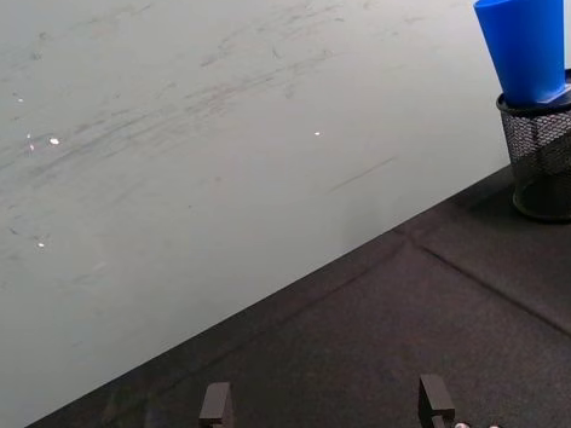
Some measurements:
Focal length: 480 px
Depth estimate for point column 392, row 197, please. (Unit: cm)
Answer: The depth is 76.6 cm.
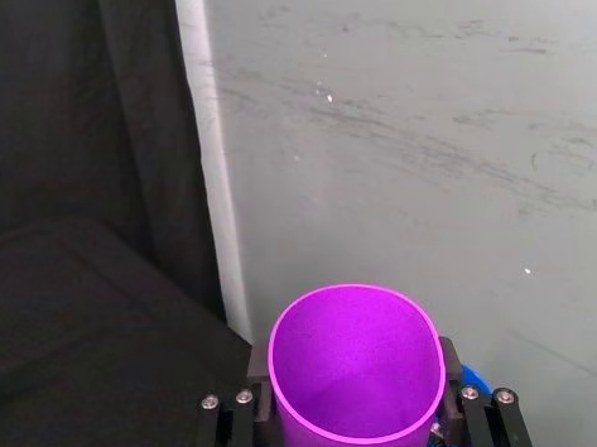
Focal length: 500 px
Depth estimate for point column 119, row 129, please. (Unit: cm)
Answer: The depth is 83.2 cm.
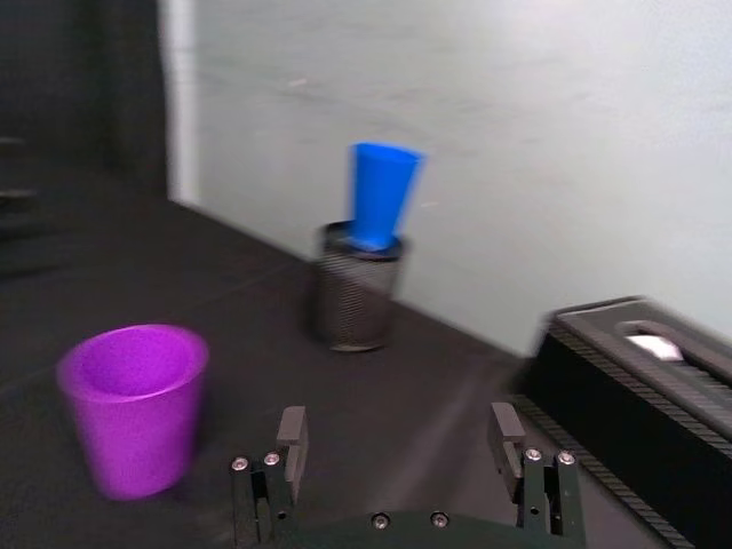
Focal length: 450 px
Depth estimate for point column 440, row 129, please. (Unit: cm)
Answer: The depth is 71.2 cm.
